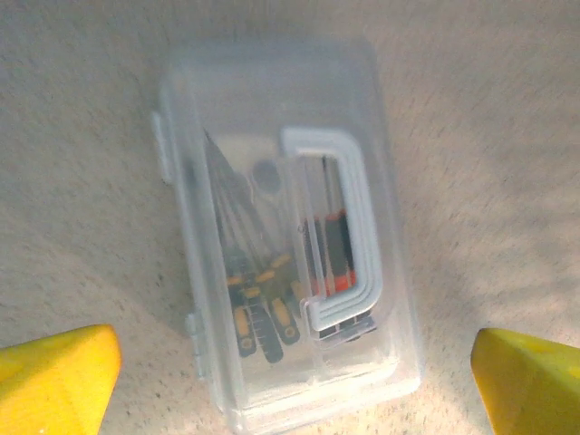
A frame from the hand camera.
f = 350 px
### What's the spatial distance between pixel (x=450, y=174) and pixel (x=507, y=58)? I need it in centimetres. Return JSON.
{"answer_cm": 17.1}

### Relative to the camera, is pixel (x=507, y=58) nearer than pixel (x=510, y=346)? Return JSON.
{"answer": false}

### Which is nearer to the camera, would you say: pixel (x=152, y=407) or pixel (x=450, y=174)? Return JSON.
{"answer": "pixel (x=152, y=407)"}

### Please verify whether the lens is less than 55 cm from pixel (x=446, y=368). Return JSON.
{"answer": true}

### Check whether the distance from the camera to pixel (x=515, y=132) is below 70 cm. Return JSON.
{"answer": true}

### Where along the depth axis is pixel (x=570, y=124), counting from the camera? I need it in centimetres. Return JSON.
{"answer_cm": 45.1}

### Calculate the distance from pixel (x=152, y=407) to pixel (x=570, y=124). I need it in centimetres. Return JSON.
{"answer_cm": 58.2}

